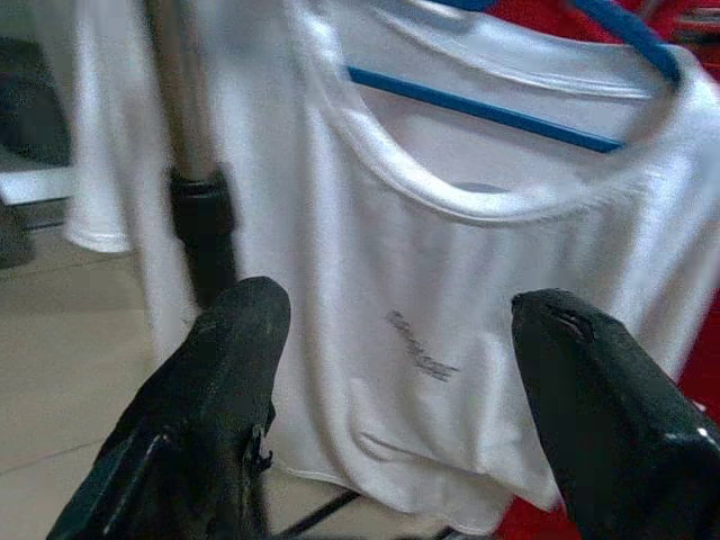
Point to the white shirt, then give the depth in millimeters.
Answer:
[450,259], 281 millimeters

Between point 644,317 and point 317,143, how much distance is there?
0.698 feet

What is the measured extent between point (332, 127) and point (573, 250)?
147mm

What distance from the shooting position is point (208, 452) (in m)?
0.064

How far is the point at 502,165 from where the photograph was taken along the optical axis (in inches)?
9.54

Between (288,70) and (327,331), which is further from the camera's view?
(327,331)

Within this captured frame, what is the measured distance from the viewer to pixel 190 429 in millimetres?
60

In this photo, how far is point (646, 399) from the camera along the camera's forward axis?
0.204 ft

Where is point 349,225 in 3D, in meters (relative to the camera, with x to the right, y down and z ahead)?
(-0.009, -0.027, 0.289)

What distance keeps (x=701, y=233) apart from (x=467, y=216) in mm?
116

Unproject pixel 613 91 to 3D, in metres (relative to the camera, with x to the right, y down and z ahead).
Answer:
(0.110, -0.078, 0.201)

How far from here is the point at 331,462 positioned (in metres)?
0.445

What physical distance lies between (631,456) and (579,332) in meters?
0.021

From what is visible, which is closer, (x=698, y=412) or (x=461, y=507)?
(x=698, y=412)

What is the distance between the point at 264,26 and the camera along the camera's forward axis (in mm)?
227

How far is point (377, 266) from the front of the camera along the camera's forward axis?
0.304 metres

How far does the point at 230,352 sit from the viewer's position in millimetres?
71

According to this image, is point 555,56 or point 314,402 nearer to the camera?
point 555,56
